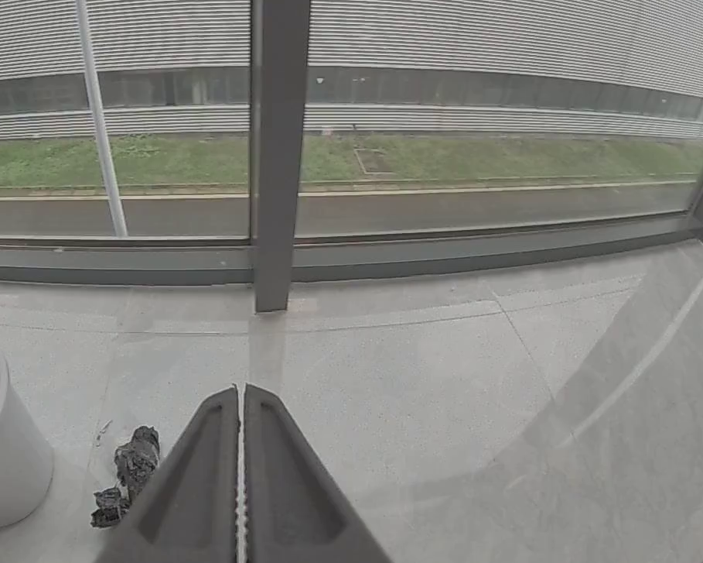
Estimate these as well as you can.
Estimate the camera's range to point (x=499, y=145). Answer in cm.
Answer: 85 cm
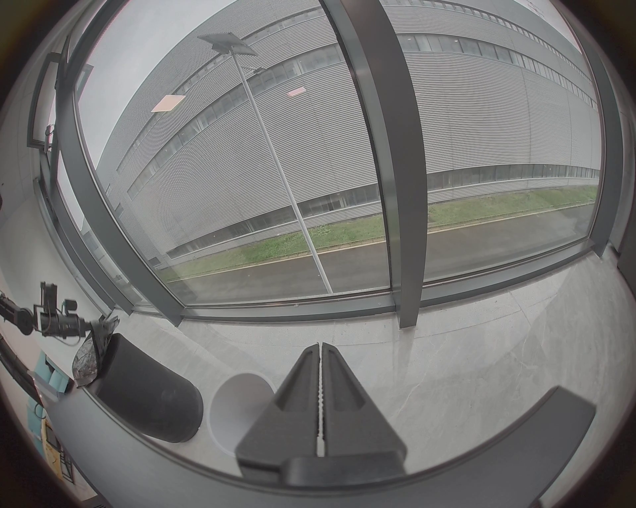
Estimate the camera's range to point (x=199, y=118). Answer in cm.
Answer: 38 cm
